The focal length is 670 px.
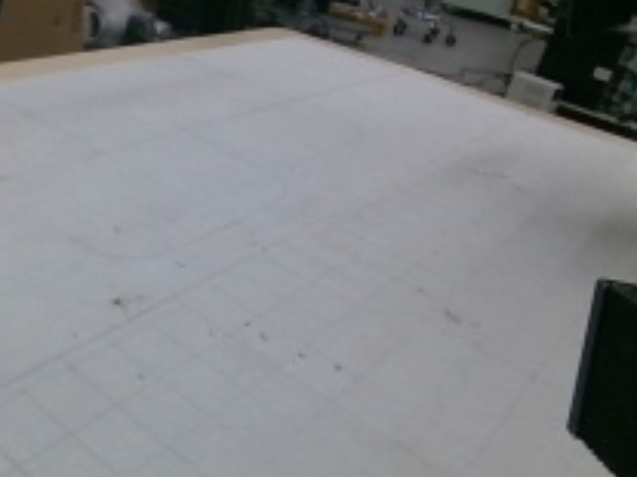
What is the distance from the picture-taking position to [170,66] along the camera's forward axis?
22.29 inches

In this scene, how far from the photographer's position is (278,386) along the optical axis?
0.791 ft

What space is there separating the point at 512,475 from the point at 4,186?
0.850ft

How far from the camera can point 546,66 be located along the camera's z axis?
10.903ft

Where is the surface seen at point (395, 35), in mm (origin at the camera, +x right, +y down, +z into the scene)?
(391, -1101, 3826)

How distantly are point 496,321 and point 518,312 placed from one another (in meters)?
0.016

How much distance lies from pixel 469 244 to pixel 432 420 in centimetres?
15.8

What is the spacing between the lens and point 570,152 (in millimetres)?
586

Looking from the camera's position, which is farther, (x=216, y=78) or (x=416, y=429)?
(x=216, y=78)

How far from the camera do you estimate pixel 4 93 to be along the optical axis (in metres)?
0.427

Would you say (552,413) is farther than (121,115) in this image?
No

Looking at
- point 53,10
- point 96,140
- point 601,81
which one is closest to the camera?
point 96,140

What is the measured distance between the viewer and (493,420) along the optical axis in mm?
257

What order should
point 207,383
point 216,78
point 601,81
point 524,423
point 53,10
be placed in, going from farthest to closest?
point 601,81
point 53,10
point 216,78
point 524,423
point 207,383

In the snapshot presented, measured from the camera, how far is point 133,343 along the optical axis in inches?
9.44

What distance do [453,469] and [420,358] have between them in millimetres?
58

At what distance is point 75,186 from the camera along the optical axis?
0.335 metres

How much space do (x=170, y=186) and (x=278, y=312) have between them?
118 millimetres

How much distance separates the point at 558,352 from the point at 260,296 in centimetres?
13.1

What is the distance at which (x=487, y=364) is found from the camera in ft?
0.945

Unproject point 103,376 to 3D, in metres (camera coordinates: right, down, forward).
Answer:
(-0.074, 0.048, 0.220)

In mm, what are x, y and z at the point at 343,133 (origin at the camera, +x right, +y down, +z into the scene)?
(15, -76, 505)

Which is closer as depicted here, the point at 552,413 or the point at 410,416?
the point at 410,416
